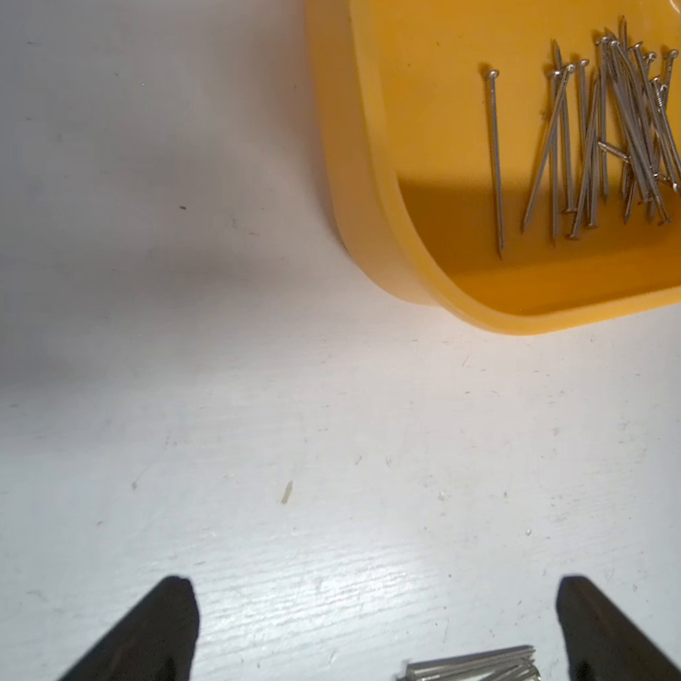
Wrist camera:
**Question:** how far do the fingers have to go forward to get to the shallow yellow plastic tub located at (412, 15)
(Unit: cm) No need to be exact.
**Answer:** About 15 centimetres, forward only.

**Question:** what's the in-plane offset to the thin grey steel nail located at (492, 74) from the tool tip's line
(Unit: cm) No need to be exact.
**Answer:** Move the gripper 5 centimetres to the right and 10 centimetres up.

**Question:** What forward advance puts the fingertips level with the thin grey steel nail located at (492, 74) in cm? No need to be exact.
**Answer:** Approx. 16 centimetres.

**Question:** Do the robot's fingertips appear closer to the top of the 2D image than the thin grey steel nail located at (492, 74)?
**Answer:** No.

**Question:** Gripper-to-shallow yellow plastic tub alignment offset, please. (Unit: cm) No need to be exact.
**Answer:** 1 centimetre to the right and 12 centimetres up in the gripper frame.

